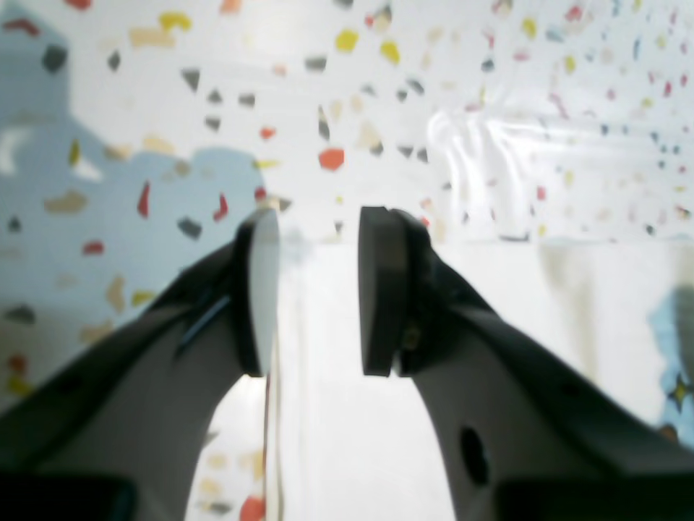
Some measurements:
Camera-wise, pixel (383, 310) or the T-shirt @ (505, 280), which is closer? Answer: pixel (383, 310)
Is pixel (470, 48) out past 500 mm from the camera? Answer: no
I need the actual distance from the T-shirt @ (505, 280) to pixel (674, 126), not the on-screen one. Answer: 191 mm
